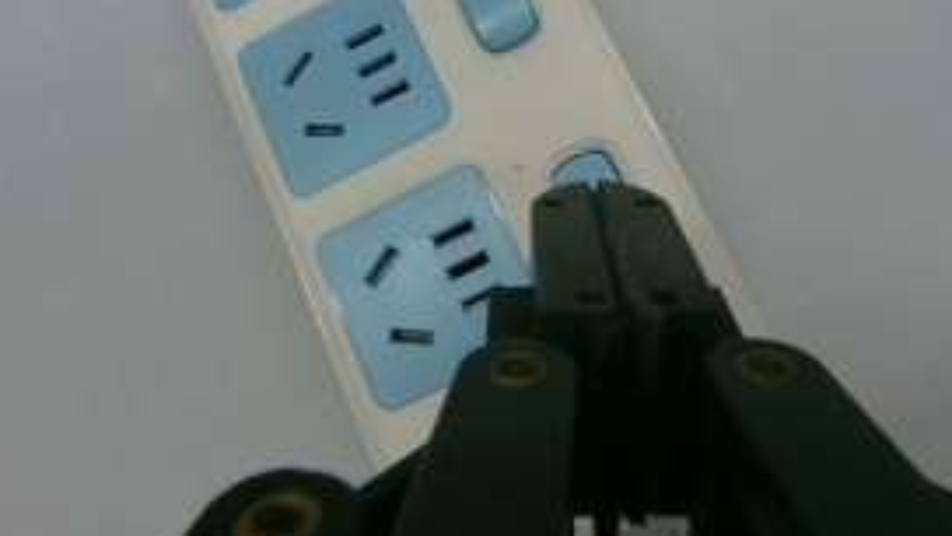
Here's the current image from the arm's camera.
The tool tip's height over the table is 4.6 cm.
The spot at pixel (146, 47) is 0.0 cm above the table.
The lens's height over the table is 15.9 cm.
